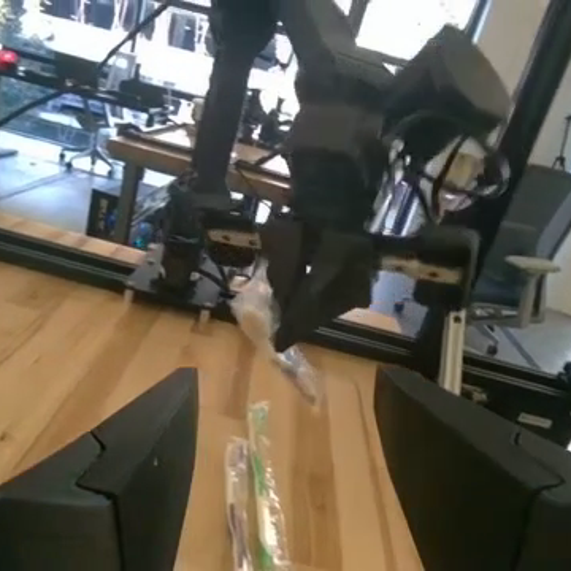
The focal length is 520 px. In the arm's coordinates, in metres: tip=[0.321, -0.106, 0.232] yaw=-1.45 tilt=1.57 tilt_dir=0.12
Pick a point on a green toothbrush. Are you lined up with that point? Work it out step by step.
Green toothbrush: pixel (264, 497)
Spot straight below the gripper: below the image
Offset right in the image ≈ 0.067 m
Offset up in the image ≈ 0.241 m
Image right, in the arm's axes = (cos(yaw), sin(yaw)) = (cos(-1.45), sin(-1.45)) = (0.121, -0.993)
Image up, in the arm's axes = (-sin(yaw), cos(yaw)) = (0.993, 0.121)
Move = offset right × image right + offset up × image up = 0.067 × (0.121, -0.993) + 0.241 × (0.993, 0.121) = (0.247, -0.037) m
Goal = tip + move = (0.321, -0.106) + (0.247, -0.037) = (0.568, -0.143) m
Length of the move = √(0.247² + (-0.037)²) = 0.250 m
Lined up (within 0.02 m)? 0.250 ≥ 0.02, so no
